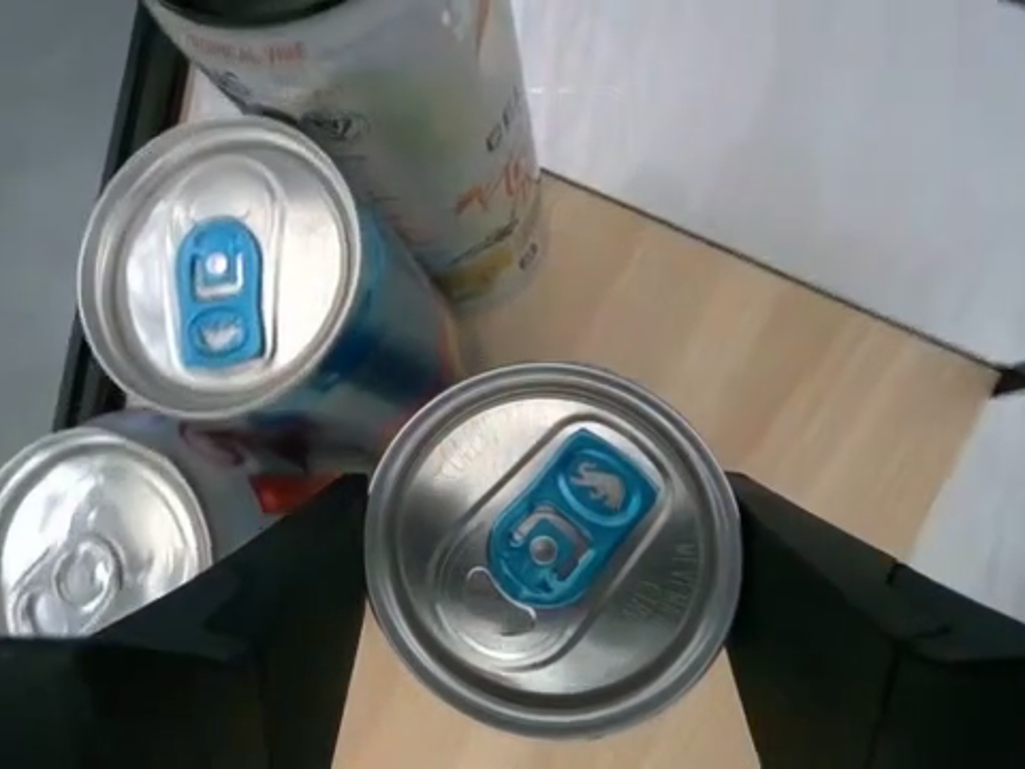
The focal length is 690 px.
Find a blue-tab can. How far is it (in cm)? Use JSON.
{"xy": [270, 330], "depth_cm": 11.2}
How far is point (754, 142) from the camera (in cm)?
27.5
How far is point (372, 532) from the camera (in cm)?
9.4
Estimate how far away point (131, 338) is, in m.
0.118
